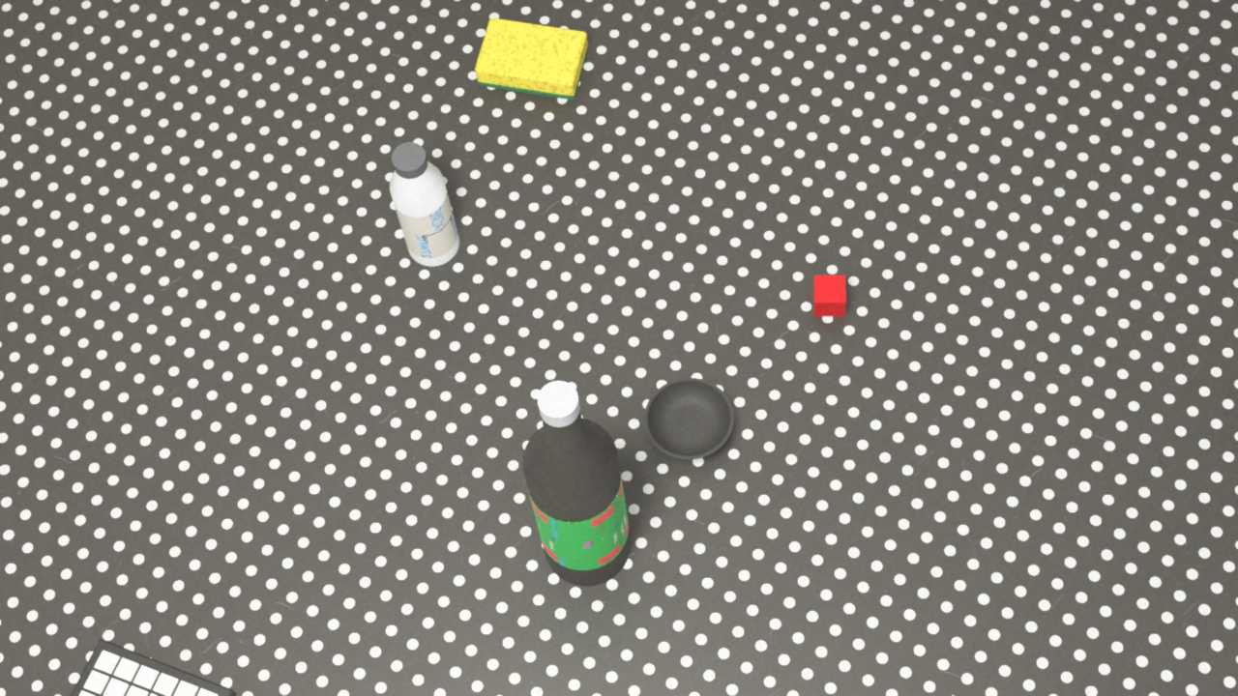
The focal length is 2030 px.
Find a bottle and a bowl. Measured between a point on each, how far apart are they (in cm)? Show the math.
Bottle: at (576, 491), depth ≈ 157.6 cm
Bowl: at (689, 419), depth ≈ 181.2 cm
Gap across the image ≈ 10.7 cm
Depth gap = 181.2 − 157.6 = 23.6 cm
Total distance = √(gap across the image² + depth gap²) = √(10.7² + 23.6²) = 25.9 cm
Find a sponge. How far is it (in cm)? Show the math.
Position in the image: (532, 58)
Edges: (480, 50), (583, 66)
Size in the image = √((583 − 480)² + (66 − 50)²) = 104 px
True size ≈ 10.2 cm
Depth = focal length × true size / size in the image = 2030 × 10.2 / 104 = 199.1 cm
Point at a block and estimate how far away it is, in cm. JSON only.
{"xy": [829, 296], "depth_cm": 183.2}
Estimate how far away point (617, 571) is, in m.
1.750
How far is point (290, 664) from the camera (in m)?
1.736
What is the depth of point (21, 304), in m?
1.910
